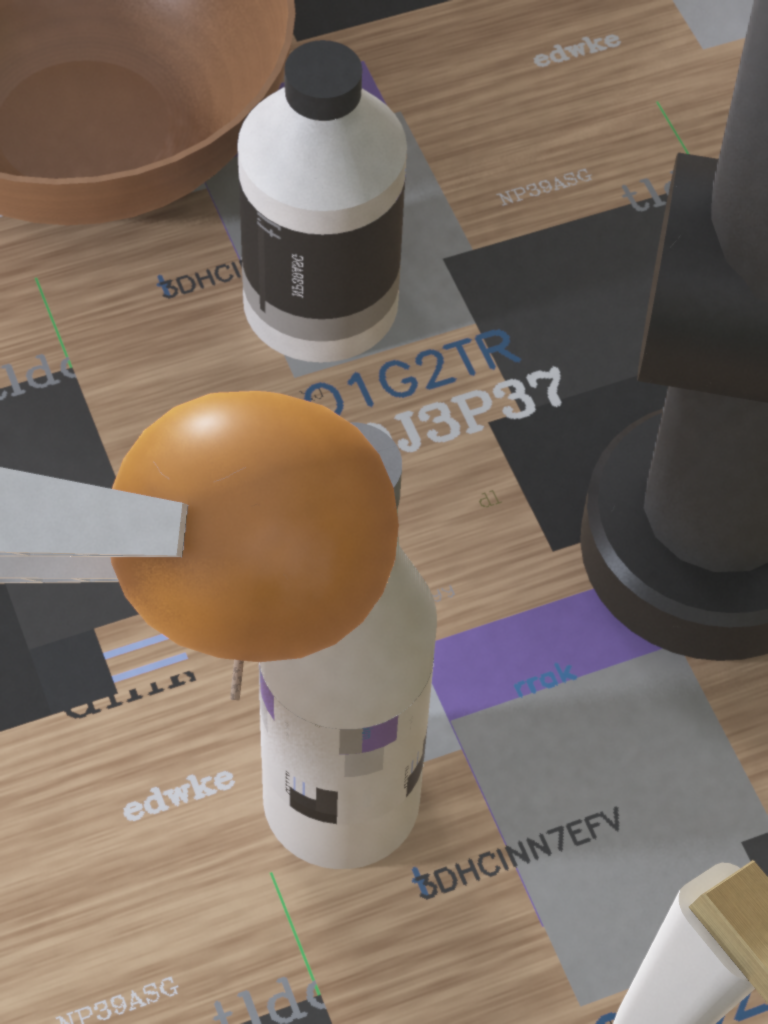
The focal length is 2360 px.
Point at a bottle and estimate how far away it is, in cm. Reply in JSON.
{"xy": [321, 209], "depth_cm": 92.8}
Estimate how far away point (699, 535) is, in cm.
90.6
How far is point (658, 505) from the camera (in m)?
0.916
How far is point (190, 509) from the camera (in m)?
0.570
